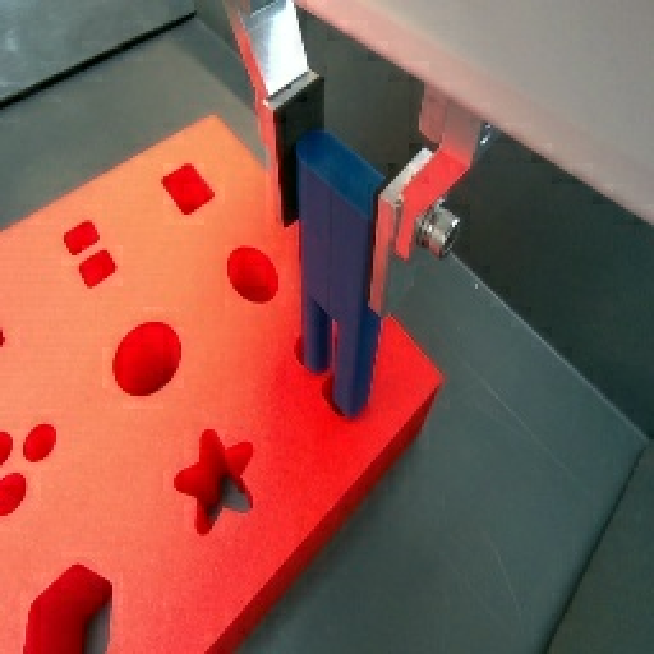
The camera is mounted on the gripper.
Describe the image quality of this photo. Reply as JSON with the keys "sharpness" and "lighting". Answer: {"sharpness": "slightly soft and low resolution", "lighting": "bright enough to see the objects clearly"}
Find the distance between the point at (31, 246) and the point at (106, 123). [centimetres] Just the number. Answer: 17.3
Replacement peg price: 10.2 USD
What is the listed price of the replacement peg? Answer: The replacement peg is listed at 10.2 USD.
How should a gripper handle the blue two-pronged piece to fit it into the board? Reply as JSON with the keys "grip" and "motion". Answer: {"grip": "hold the upper part firmly from opposite sides", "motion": "line up both prongs with the paired holes and lower it straight down"}
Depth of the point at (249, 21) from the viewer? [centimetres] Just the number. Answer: 11.9
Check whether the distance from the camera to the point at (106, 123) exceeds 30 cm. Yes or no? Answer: Yes
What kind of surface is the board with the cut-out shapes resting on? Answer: A smooth, dark grey surface
